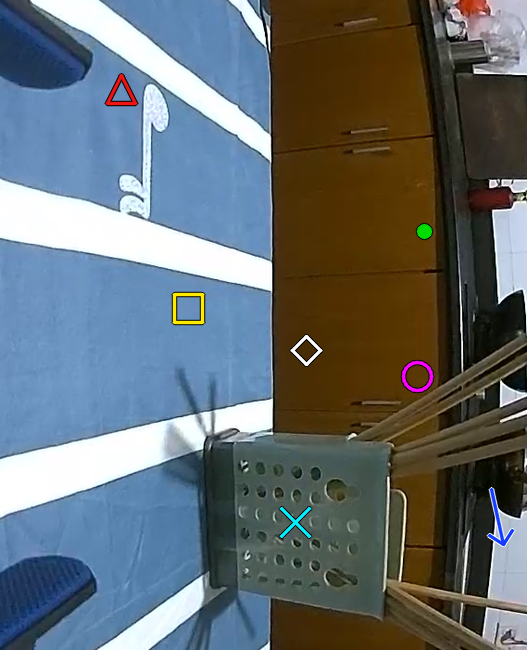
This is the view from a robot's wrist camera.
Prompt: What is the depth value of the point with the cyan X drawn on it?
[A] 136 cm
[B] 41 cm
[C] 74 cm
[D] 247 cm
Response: [B] 41 cm

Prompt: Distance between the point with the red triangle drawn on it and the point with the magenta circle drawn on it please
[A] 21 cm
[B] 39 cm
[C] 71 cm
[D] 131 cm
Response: [D] 131 cm

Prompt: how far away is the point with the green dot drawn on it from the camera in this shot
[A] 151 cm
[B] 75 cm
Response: [A] 151 cm

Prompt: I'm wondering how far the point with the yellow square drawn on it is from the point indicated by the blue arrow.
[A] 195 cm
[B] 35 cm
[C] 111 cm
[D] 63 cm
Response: [A] 195 cm

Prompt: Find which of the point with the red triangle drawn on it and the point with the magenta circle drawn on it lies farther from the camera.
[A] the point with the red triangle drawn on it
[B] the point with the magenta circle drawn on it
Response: [B] the point with the magenta circle drawn on it

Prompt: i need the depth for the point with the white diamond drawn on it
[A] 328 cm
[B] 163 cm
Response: [B] 163 cm

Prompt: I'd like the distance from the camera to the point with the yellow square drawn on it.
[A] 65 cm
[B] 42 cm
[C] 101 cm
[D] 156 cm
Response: [B] 42 cm

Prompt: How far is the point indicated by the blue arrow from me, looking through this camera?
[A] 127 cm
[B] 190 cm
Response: [B] 190 cm

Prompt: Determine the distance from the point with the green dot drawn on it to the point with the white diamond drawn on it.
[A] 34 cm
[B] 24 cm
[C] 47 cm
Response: [C] 47 cm

